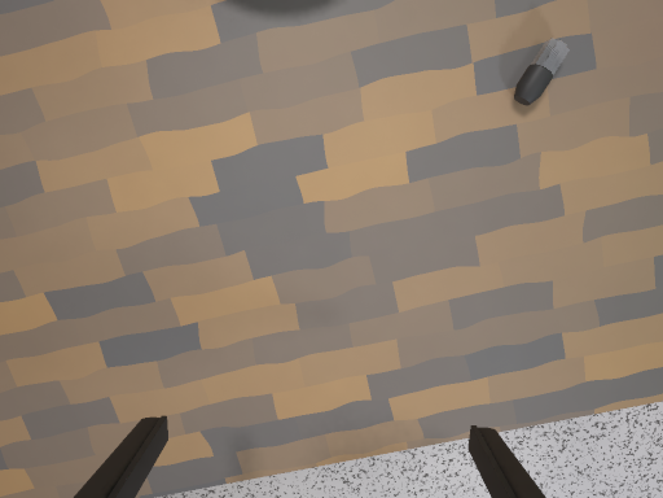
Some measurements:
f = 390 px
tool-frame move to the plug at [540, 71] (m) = right 0.11, up 0.14, forward 0.10
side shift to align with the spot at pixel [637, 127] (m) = right 0.18
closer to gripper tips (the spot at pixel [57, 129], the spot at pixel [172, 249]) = spot at pixel [172, 249]
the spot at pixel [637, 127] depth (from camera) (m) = 0.22
